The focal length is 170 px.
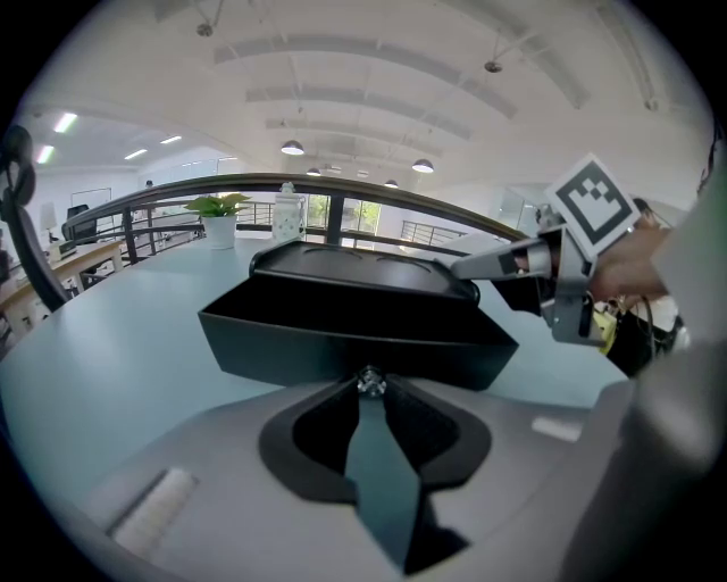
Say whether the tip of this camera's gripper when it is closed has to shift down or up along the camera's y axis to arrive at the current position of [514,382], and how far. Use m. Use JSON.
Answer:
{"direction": "down", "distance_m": 0.056}

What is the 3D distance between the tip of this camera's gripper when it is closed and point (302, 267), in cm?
12.1

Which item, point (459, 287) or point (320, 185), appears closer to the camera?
point (459, 287)

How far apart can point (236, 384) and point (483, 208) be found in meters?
4.694

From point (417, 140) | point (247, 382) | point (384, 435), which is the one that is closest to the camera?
point (384, 435)

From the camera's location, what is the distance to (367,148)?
14.351ft

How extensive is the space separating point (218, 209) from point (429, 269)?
551 mm

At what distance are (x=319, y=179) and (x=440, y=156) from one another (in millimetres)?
5584

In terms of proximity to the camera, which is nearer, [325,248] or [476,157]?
[325,248]

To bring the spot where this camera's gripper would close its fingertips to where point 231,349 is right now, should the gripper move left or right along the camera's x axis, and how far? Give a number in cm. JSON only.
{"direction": "left", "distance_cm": 12.2}

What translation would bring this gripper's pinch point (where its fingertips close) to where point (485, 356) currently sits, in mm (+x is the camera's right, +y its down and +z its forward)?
(89, 2, 10)

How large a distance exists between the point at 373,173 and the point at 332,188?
579.8cm

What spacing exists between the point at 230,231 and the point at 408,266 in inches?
20.79

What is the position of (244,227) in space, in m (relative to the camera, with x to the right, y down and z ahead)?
(-0.577, -0.285, 0.670)

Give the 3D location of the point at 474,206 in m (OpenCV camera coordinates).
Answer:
(2.576, -2.029, 3.564)

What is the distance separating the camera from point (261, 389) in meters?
0.125

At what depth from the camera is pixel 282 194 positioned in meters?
0.404

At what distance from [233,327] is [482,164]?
5.051 meters

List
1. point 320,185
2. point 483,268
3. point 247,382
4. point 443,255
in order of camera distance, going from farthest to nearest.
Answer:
point 443,255, point 320,185, point 483,268, point 247,382

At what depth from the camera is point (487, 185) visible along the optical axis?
309.2cm

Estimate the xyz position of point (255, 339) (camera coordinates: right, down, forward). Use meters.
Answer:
(-0.085, 0.037, 0.111)

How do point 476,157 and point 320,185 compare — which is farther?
point 476,157

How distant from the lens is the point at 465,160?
11.501ft

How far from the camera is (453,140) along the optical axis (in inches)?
132.29

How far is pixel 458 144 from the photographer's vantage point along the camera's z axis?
346.8 centimetres

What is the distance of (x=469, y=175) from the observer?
349.2cm

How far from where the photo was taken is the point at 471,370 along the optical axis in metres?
0.124
